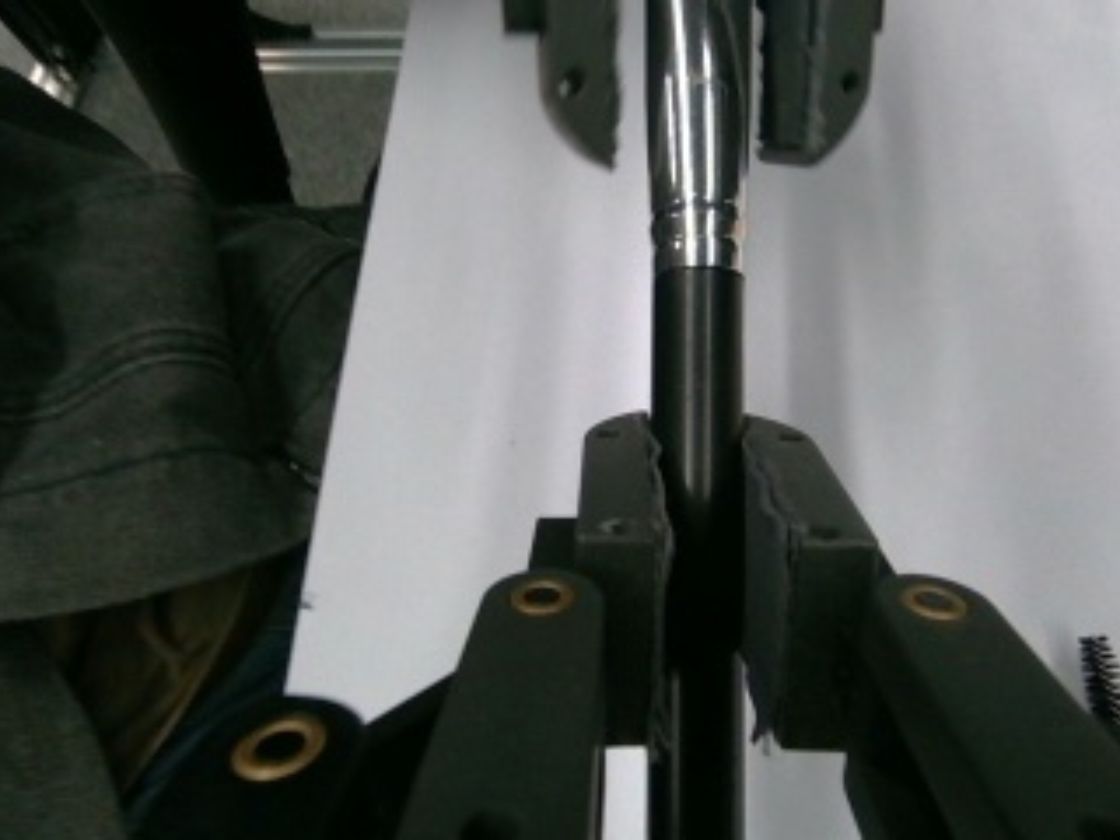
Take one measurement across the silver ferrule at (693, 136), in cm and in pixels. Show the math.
Real size ≈ 1.2 cm
Endpoints: (649, 136), (747, 136)
Apparent size = 747 − 649 = 98 px
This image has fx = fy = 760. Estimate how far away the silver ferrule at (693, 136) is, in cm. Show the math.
Distance from the camera = focal length × real size / apparent size = 760 × 1.2 / 98 = 9.3 cm
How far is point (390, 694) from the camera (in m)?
0.162
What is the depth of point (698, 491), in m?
0.089
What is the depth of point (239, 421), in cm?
25.0
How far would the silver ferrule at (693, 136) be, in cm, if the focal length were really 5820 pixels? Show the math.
Distance from the camera = focal length × real size / apparent size = 5820 × 1.2 / 98 = 71.3 cm
